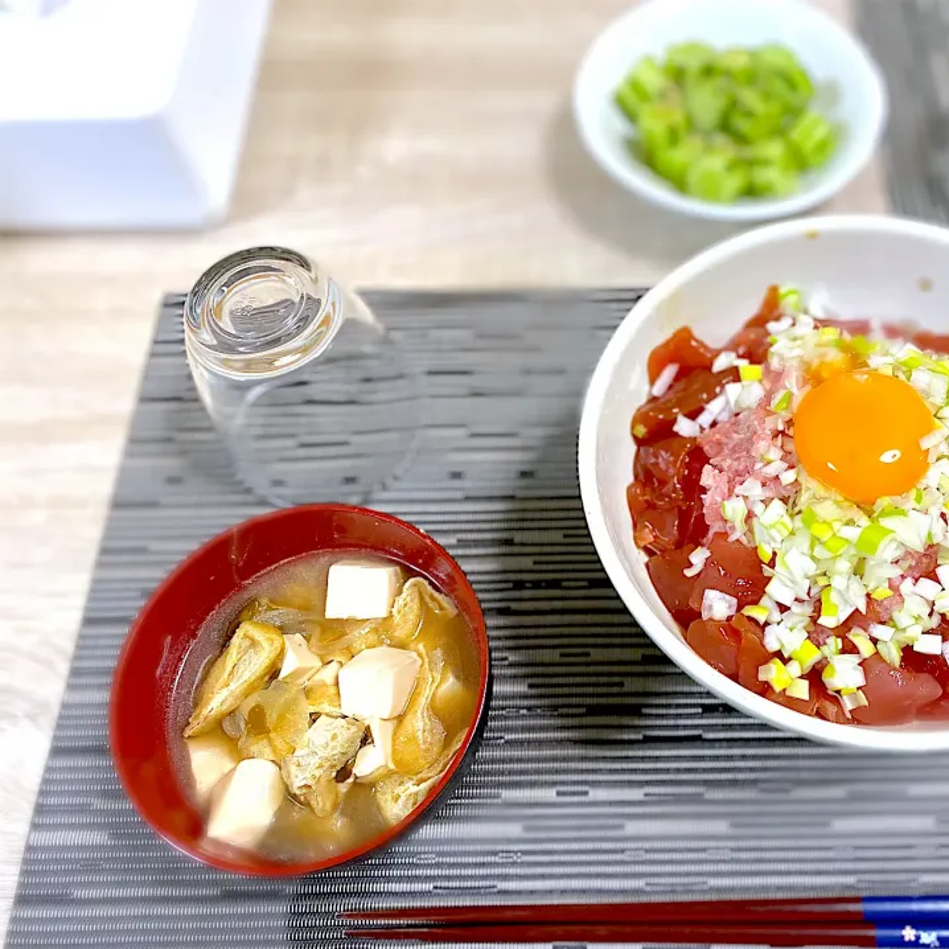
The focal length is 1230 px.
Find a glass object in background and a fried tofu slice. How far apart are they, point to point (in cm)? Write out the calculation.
Glass object in background: at (299, 379), depth ≈ 43.2 cm
Fried tofu slice: at (235, 674), depth ≈ 36.7 cm
Offset in the image plane ≈ 9.3 cm
Depth offset = 43.2 - 36.7 = 6.5 cm
Distance = sqrt(offset in the image plane^2 + depth offset^2) = sqrt(9.3^2 + 6.5^2) = 11.3 cm
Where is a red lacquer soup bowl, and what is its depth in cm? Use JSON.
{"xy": [197, 640], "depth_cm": 37.6}
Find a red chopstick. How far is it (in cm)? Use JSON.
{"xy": [730, 910], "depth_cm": 37.3}
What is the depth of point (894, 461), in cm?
35.2
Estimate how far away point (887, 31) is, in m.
0.574
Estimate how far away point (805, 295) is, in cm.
42.3
